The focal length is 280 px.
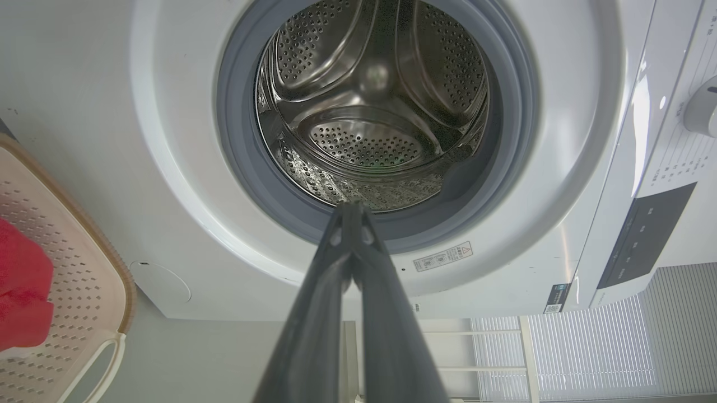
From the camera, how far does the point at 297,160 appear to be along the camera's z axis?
0.695 m

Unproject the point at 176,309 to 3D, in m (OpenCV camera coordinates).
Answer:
(-0.338, 0.216, 0.517)

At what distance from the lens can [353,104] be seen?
67.1 centimetres

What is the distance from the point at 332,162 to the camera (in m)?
0.755

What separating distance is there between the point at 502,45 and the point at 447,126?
1.486 ft

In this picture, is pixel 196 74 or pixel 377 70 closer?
pixel 196 74

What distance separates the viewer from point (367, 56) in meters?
0.606

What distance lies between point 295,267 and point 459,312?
0.261m

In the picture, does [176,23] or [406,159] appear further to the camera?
[406,159]

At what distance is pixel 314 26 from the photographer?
0.593 metres

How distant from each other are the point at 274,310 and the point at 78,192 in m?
0.338

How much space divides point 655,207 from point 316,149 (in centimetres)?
64.5

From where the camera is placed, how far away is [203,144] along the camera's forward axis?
1.107 ft

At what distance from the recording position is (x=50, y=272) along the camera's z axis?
0.322 metres

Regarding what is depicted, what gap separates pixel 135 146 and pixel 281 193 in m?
0.180

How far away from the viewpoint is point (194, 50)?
0.914ft

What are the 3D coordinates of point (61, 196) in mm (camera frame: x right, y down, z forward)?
(-332, 1, 299)

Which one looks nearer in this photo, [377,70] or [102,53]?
[102,53]

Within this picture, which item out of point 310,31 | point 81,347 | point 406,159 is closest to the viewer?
point 81,347

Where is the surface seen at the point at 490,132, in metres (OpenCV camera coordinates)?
(0.147, -0.068, 0.301)

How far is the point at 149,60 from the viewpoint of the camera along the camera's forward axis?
0.282m

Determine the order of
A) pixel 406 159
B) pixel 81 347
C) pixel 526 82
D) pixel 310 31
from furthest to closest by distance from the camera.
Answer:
pixel 406 159 > pixel 310 31 > pixel 81 347 > pixel 526 82

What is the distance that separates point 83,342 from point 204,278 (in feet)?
0.523
